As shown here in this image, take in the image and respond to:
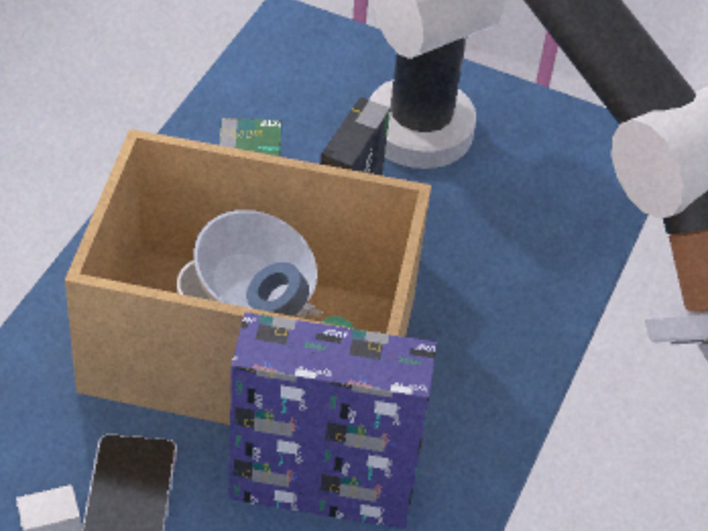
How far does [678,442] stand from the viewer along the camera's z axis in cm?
265.5

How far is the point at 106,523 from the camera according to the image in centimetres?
138.6

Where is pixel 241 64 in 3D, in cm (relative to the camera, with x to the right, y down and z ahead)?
(-13.4, -24.0, 181.3)

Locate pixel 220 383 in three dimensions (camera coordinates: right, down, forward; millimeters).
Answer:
(-124, 110, 1428)

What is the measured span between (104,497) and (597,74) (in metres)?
0.59

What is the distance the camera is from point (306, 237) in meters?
1.54

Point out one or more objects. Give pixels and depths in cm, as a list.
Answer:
- phone (127,511): 139.6 cm
- block (49,515): 136.7 cm

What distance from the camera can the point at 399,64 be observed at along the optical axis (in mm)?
1659

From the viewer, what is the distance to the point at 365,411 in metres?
1.29

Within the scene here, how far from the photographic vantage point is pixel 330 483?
137.7 cm

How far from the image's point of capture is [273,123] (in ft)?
5.18

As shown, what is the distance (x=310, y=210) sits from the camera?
1.51 m
